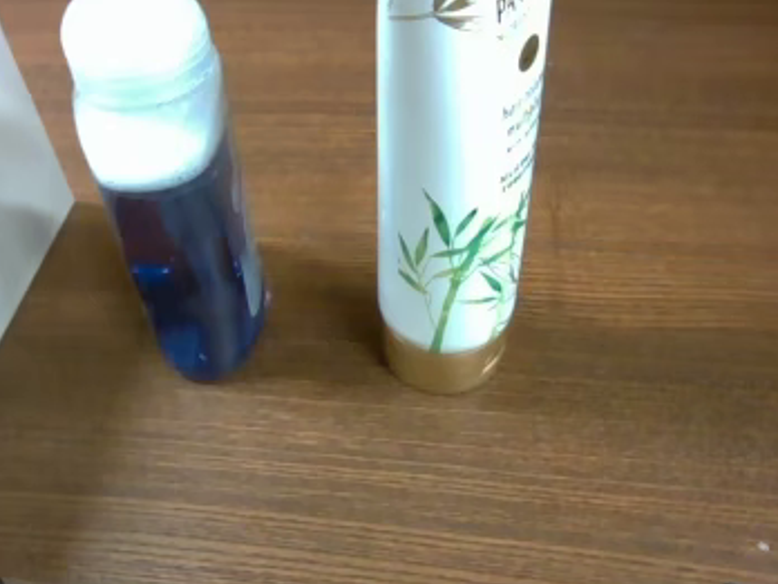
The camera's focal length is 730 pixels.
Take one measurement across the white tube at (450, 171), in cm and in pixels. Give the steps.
Real size ≈ 4.3 cm
Endpoints: (381, 171), (530, 171)
Apparent size = 530 - 381 = 149 px
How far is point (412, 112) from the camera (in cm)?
18.9
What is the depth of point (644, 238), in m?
0.33
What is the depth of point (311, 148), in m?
0.38
